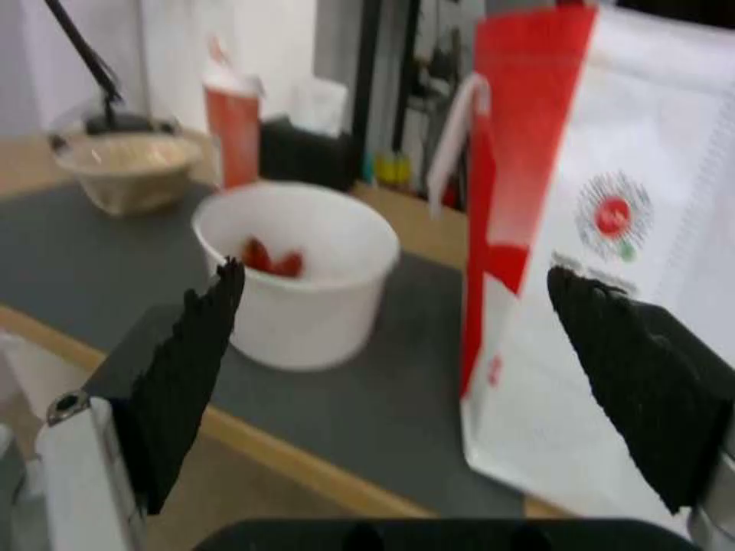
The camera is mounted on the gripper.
### So how far away from us is pixel (681, 363) in this picture (cm)?
roughly 7.5 centimeters

### I want to know how far the white-and-red takeout bag at pixel (612, 252) is from the camera. Answer in cm.
roughly 25.6 centimeters

### From this vantage point, how far off is the white lid at pixel (227, 77) (cm)?
roughly 49.6 centimeters

### Between pixel (610, 174) and pixel (331, 125), what's closest to the camera?
pixel (610, 174)

